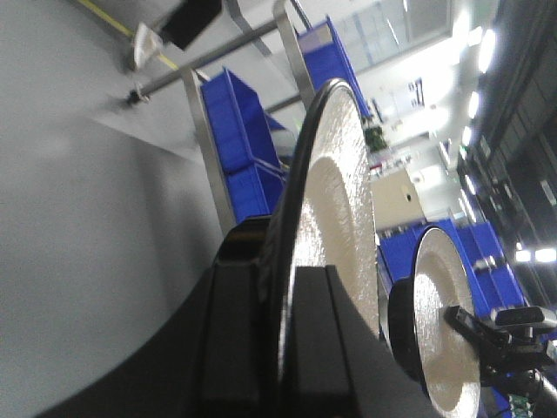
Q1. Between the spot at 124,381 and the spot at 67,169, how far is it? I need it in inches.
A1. It comes to 64.3 inches.

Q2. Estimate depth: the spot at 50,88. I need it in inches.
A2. It's about 63.4 inches away.

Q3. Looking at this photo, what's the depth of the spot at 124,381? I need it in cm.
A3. It's about 6.8 centimeters away.

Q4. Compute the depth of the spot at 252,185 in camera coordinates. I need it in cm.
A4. Looks like 169.8 centimeters.

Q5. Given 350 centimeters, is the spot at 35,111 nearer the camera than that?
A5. yes

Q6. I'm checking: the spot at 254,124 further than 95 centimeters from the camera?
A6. yes

